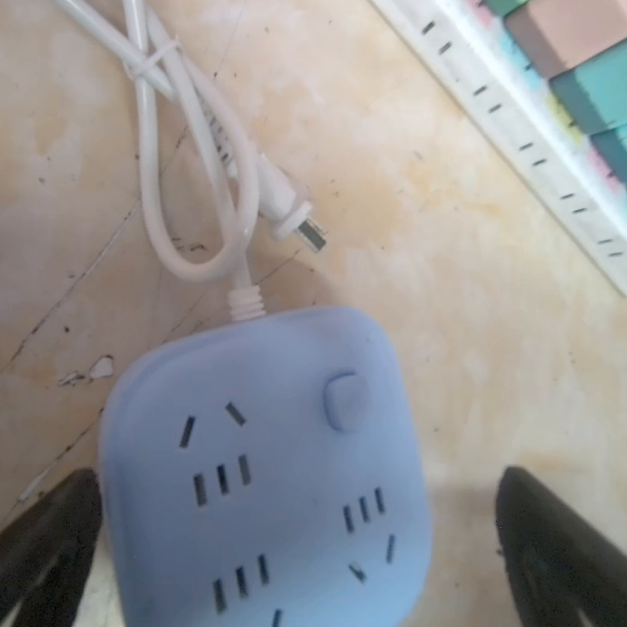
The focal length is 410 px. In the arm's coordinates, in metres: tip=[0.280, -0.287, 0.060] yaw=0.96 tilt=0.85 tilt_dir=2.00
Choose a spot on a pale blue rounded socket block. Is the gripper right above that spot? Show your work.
Pale blue rounded socket block: pixel (262, 480)
Going straight down, the gripper lands at: (256, 470)
Gap right in the image ~ 0.002 m
Gap up in the image ~ -0.003 m
Image right, in the arm's axes = (cos(yaw), sin(yaw)) = (cos(0.96), sin(0.96)) = (0.574, 0.819)
Image up, in the arm's axes = (-sin(yaw), cos(yaw)) = (-0.819, 0.574)
Move = gap right * image right + gap up * image up = 0.002 * (0.574, 0.819) + (-0.003) * (-0.819, 0.574) = (0.004, 0.000) m
Goal = tip + move = (0.280, -0.287) + (0.004, 0.000) = (0.284, -0.287) m
Length of the move = sqrt(0.004**2 + 0.000**2) = 0.004 m
Lined up (within 0.02 m)? 0.004 < 0.02, so yes
